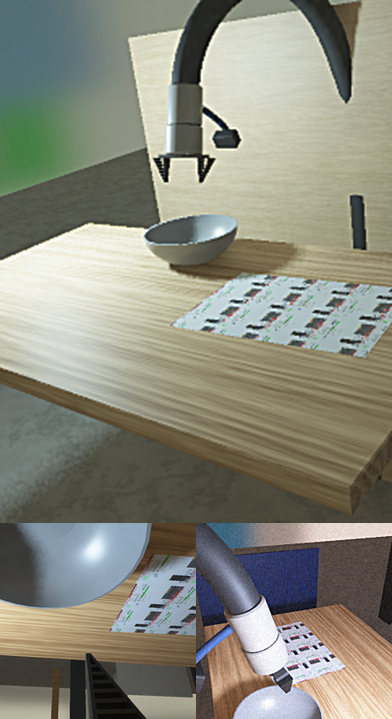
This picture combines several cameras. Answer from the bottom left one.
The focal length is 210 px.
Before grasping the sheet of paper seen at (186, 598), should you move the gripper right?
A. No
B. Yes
B
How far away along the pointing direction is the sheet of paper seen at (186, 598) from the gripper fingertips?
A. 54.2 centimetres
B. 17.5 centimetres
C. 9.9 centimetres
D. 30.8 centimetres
B
